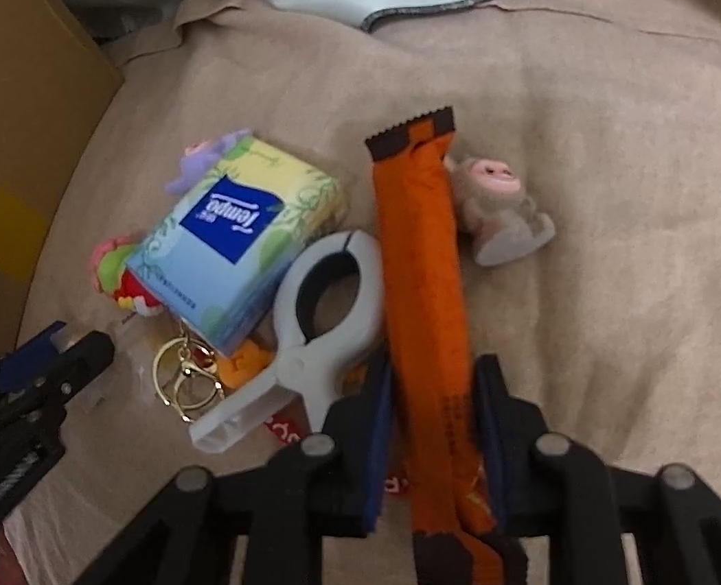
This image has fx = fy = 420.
3D dist the spot at [396, 241] to the spot at [439, 138]: 33mm.
3D dist the spot at [577, 31] to the spot at [176, 273]: 205mm.
3D dist the spot at [549, 376] to the spot at [713, 114]: 135mm.
deeper object, the spot at [176, 273] vs the spot at [439, 138]: The spot at [176, 273].
the spot at [713, 114] distance from lens: 120mm.
